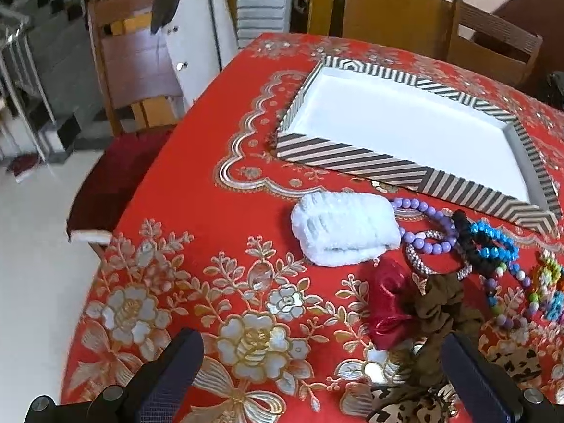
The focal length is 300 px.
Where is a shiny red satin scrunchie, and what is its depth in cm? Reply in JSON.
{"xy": [391, 287], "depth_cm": 20.9}
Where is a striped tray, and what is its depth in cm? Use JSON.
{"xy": [540, 214], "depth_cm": 25.6}
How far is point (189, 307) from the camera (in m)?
0.200
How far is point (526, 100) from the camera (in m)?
0.536
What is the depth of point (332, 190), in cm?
27.4
